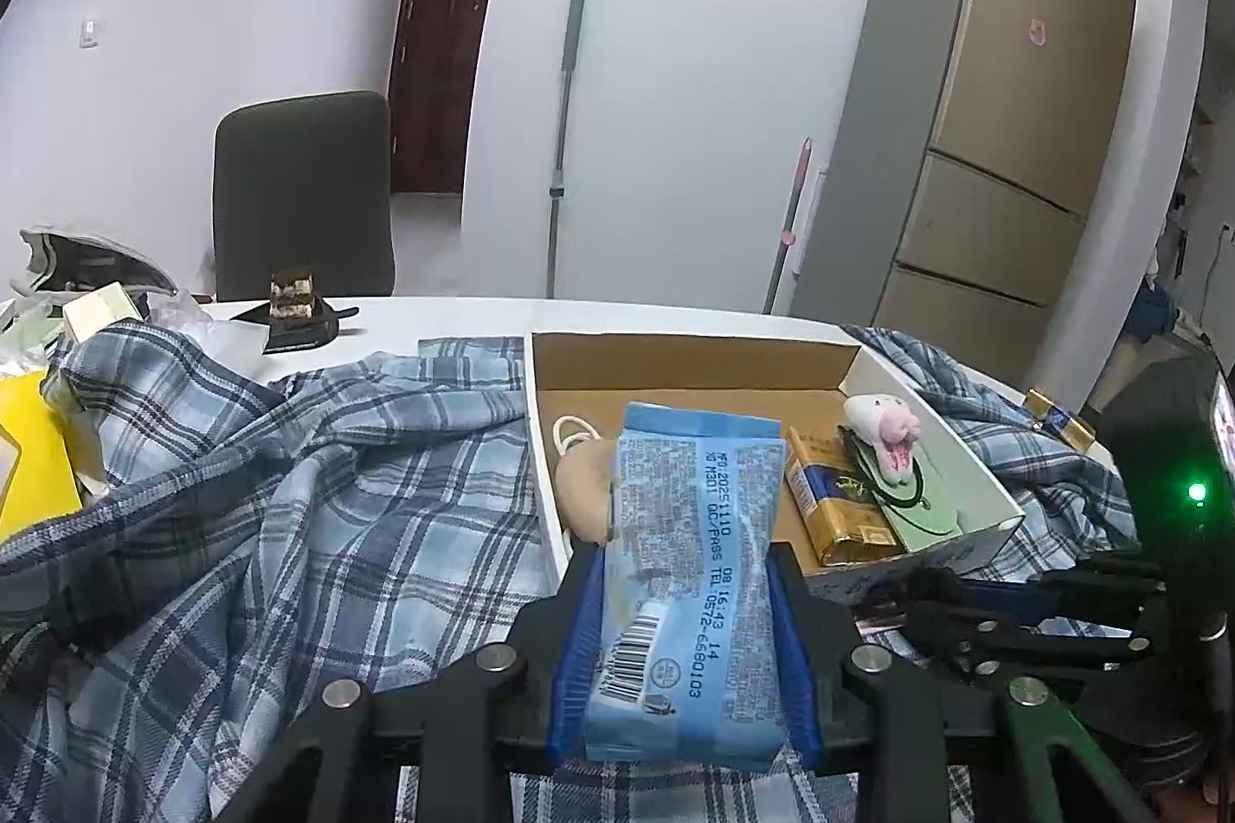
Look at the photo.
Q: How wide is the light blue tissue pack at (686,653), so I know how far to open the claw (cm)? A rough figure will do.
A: Roughly 3cm.
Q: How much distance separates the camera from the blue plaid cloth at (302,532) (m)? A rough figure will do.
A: Roughly 0.17m.
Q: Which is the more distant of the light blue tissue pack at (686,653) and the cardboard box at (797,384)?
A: The cardboard box.
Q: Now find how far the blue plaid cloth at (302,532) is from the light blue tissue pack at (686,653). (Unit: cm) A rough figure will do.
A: Roughly 17cm.
